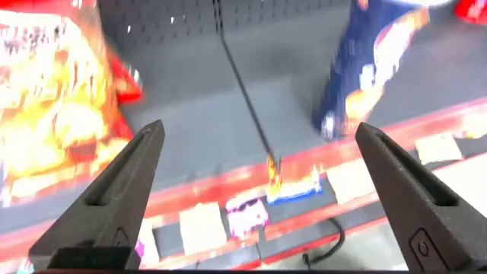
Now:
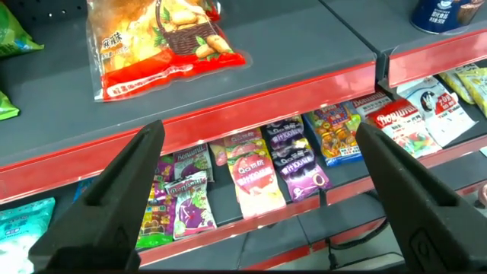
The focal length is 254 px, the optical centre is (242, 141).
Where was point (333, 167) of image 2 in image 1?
[272, 206]
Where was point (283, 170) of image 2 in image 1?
[228, 207]
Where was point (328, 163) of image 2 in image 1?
[269, 201]
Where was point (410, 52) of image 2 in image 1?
[299, 158]
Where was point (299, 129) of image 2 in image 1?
hidden
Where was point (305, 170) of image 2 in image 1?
[247, 206]
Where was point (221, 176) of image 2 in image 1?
hidden
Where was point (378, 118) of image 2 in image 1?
hidden
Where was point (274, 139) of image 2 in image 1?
hidden
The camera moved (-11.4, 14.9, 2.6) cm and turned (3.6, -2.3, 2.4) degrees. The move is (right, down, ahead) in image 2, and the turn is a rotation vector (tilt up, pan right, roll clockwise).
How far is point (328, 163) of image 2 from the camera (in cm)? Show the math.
In image 1: (269, 201)
Lens distortion: small
Corrected for the turn = (269, 201) rotated by (-3.6, 2.3, -2.4) degrees = (283, 217)
Parallax in y = 217 - 163 = 54 px
Pixels from centre = 217 - 141 = 76 px
Depth = (focal length * move down - pixels from centre * move ahead) / parallax = (254 * 14.9 - 76 * 2.6) / 54 = (3784.6 - 197.6) / 54 = 3587 / 54 = 66.4 cm
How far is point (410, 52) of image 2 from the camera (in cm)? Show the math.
In image 1: (299, 158)
Lens distortion: small
Corrected for the turn = (299, 158) rotated by (-3.6, 2.3, -2.4) degrees = (311, 172)
Parallax in y = 172 - 52 = 120 px
Pixels from centre = 172 - 141 = 31 px
Depth = (focal length * move down - pixels from centre * move ahead) / parallax = (254 * 14.9 - 31 * 2.6) / 120 = (3784.6 - 80.6) / 120 = 3704 / 120 = 30.9 cm
